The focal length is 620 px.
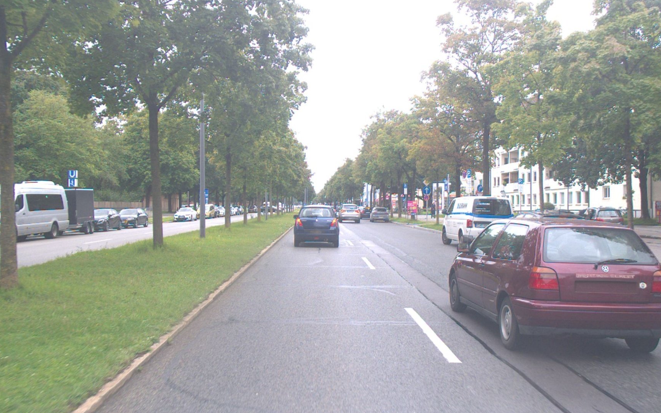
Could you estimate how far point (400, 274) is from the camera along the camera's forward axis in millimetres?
13909

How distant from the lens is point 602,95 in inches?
621

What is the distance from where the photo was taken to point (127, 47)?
40.3 feet

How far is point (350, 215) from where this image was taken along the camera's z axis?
55.1 meters

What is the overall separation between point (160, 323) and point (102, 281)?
4051 millimetres

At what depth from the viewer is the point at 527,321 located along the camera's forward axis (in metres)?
6.19

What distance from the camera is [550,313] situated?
5.78 meters

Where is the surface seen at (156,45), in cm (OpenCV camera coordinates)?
(-350, -309, 1243)

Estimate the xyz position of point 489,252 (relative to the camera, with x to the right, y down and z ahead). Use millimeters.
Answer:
(2047, 565, 7965)

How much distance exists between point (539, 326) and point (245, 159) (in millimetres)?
24831

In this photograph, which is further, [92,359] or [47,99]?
[47,99]

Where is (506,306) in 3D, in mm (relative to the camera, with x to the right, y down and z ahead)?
(1918, 1044, 6745)

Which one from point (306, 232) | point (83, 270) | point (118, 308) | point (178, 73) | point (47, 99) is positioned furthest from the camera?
point (47, 99)

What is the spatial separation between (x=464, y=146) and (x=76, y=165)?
49.4 m

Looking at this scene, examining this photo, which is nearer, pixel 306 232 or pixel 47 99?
pixel 306 232

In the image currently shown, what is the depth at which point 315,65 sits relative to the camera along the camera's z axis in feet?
53.7

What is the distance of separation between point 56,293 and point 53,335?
2.21 metres

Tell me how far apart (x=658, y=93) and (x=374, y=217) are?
44.8m

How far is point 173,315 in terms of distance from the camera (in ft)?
24.7

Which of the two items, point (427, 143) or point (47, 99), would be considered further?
point (47, 99)

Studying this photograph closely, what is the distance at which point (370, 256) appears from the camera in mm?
19177

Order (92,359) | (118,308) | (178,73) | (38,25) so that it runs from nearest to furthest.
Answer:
(92,359) < (118,308) < (38,25) < (178,73)

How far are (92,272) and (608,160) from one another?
1529 inches
